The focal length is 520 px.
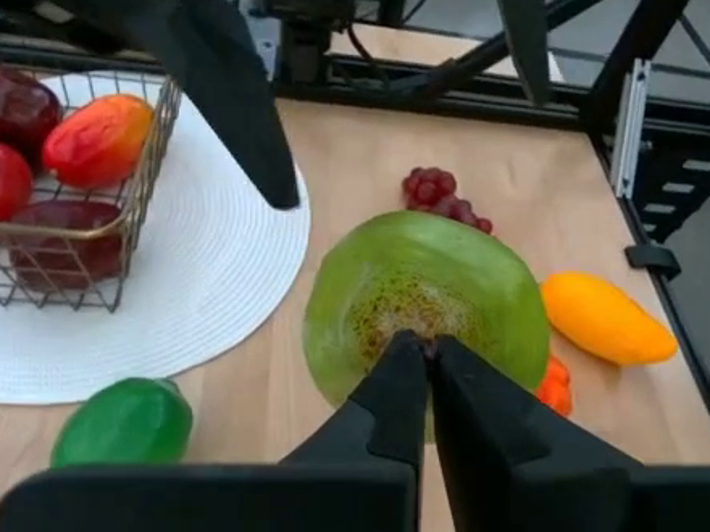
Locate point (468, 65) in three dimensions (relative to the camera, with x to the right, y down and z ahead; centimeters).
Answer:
(12.6, -22.2, 57.4)

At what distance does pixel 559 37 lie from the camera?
8.417ft

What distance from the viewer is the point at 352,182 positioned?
53.3cm

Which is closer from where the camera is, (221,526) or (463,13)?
(221,526)

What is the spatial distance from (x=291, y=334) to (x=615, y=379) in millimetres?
279

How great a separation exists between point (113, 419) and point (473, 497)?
0.932ft

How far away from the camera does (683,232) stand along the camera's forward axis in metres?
1.79

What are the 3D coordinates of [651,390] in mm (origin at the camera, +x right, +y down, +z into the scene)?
(255, 108, 436)

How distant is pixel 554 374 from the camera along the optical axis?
0.37m

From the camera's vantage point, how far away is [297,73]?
585 millimetres

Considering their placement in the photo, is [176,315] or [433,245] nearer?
[433,245]

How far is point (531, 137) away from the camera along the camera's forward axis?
0.62 meters

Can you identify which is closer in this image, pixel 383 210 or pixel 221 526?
pixel 221 526

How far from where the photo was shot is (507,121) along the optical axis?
0.63 m

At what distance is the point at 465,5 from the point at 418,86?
234.6 centimetres

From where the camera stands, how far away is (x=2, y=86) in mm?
426

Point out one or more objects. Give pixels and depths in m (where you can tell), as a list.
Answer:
- lime [121, 421]: 0.305 m
- wire basket [99, 234]
- red-orange mango [99, 136]: 0.432 m
- white round plate [202, 292]: 0.430 m

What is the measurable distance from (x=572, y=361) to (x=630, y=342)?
5.1cm
